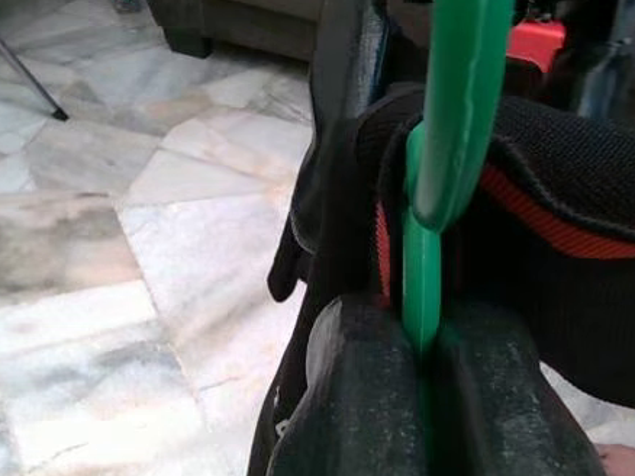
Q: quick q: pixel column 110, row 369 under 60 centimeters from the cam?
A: no
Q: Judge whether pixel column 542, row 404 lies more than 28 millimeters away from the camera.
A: yes
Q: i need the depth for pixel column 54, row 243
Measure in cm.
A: 125.1 centimeters
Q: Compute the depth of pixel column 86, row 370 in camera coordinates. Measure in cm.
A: 102.8 centimeters
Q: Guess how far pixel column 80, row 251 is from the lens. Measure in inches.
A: 48.6 inches
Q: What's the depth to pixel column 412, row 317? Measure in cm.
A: 7.7 centimeters
